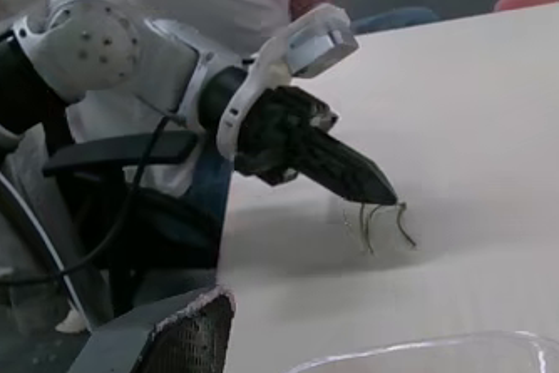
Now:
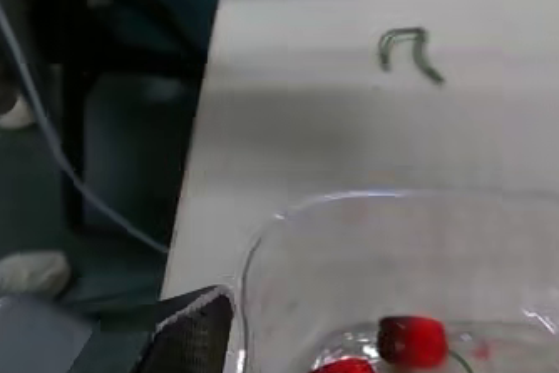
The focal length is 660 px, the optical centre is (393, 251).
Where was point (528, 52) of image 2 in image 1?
[496, 204]
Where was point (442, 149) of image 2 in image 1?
[426, 303]
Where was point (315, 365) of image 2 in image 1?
out of view
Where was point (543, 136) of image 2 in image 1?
[516, 276]
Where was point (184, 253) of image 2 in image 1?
out of view
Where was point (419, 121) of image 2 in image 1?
[403, 280]
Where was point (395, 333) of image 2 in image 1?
out of view
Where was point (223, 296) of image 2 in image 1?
on the gripper
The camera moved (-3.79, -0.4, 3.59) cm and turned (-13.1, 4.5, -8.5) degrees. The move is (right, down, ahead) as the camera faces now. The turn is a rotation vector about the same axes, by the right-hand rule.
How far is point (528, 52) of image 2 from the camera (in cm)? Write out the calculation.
In image 1: (496, 204)
Lens distortion: small
Without the rotation = (496, 204) rotated by (13.1, -4.5, 8.5) degrees = (464, 62)
Disparity in x = 464 - 528 = -64 px
Pixels from centre = 464 - 393 = 71 px
Depth = (focal length · move right - pixels from centre · move ahead) / disparity = (660 · (-3.79) - 71 · 3.59) / (-64) = (-2501.4 - 254.89) / (-64) = -2756.29 / (-64) = 43.1 cm
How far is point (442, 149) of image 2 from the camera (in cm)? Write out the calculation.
In image 1: (426, 303)
Lens distortion: small
Without the rotation = (426, 303) rotated by (13.1, -4.5, 8.5) degrees = (377, 152)
Disparity in x = 377 - 442 = -65 px
Pixels from centre = 377 - 393 = -16 px
Depth = (focal length · move right - pixels from centre · move ahead) / disparity = (660 · (-3.79) - (-16) · 3.59) / (-65) = (-2501.4 - (-57.44)) / (-65) = -2443.96 / (-65) = 37.6 cm
